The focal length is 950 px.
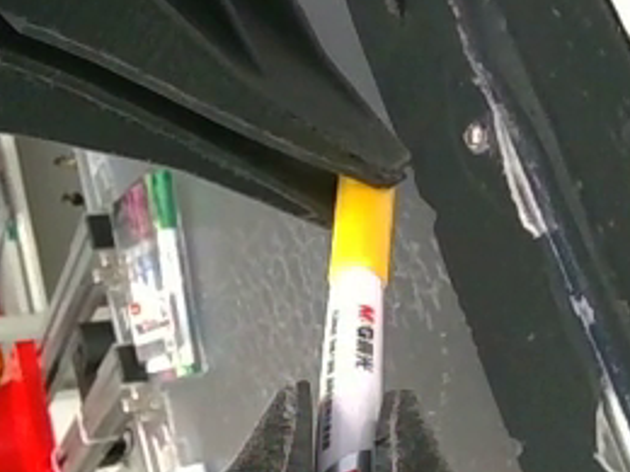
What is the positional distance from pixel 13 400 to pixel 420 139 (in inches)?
27.53

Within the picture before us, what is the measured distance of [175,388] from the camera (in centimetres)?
69.5

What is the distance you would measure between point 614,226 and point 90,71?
195 mm

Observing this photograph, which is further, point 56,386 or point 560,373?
point 56,386

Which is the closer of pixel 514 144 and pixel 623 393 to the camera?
pixel 623 393

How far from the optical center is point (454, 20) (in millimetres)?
370

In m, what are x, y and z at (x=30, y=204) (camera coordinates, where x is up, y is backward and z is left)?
(0.069, -2.231, 0.644)

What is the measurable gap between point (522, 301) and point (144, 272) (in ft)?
1.32

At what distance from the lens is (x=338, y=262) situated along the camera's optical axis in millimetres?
174

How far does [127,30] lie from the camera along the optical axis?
0.513 ft

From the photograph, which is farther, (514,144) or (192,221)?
(192,221)

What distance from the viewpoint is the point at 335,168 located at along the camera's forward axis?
18.5cm

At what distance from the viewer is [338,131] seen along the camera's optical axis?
0.601 feet

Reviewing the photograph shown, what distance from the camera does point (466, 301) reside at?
14.75 inches

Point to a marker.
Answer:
[352,330]

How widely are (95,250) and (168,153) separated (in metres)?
0.62

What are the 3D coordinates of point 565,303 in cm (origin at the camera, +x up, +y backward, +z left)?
(-2.4, -32.4, -8.7)

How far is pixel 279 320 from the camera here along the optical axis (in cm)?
53.3
